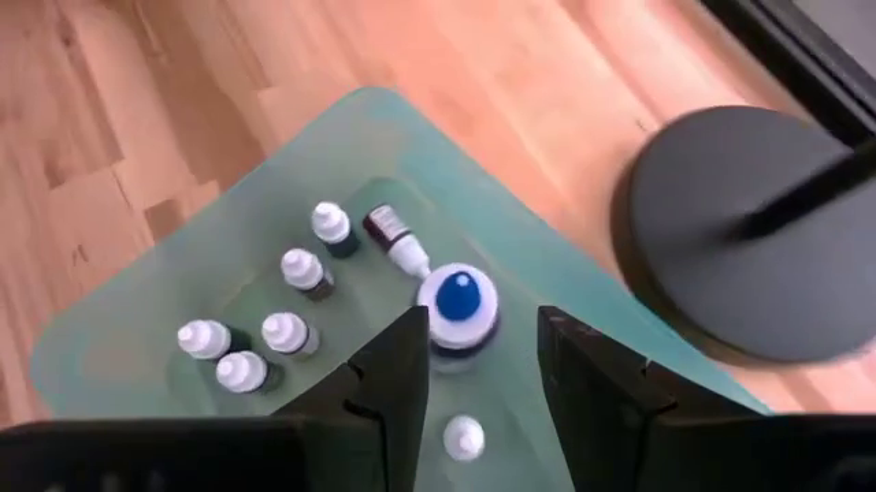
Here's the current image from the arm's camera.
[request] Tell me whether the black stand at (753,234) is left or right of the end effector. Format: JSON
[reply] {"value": "right"}
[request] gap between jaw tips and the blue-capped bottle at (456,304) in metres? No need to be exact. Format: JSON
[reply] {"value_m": 0.04}
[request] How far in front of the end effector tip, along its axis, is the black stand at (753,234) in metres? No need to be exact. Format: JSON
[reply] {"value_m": 0.13}
